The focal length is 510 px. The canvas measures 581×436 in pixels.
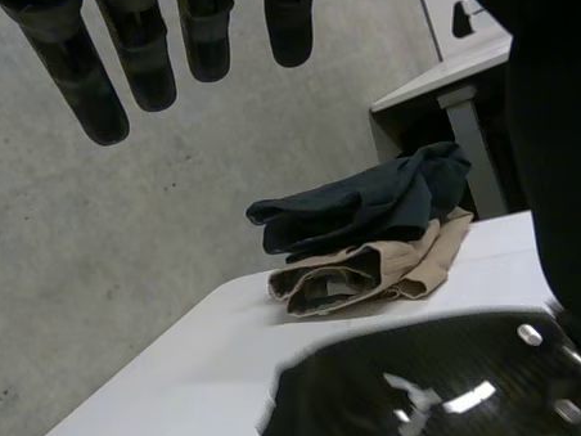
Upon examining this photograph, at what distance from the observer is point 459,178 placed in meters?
0.652

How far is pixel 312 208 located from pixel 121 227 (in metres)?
0.384

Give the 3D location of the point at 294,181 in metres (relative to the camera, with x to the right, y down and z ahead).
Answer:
(0.012, -0.089, 1.284)

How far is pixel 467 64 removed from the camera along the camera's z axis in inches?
66.90

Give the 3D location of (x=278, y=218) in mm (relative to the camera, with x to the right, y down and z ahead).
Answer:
(-15, 1, 637)

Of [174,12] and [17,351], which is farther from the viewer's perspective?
[174,12]

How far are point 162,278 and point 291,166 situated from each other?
523mm

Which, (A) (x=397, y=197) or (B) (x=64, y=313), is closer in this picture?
(A) (x=397, y=197)

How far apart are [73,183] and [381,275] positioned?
0.508 meters

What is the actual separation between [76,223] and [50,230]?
0.043 m

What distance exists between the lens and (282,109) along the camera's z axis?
1.309 m

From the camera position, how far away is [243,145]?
115.1 cm

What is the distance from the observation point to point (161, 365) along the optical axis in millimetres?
710

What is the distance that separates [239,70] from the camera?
120.3 centimetres

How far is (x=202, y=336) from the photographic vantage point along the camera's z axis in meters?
0.751

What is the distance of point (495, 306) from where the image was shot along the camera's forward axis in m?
0.479

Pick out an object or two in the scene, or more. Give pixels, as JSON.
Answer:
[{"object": "small white emblem", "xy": [433, 400]}]

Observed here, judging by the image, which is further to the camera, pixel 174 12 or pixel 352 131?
pixel 352 131
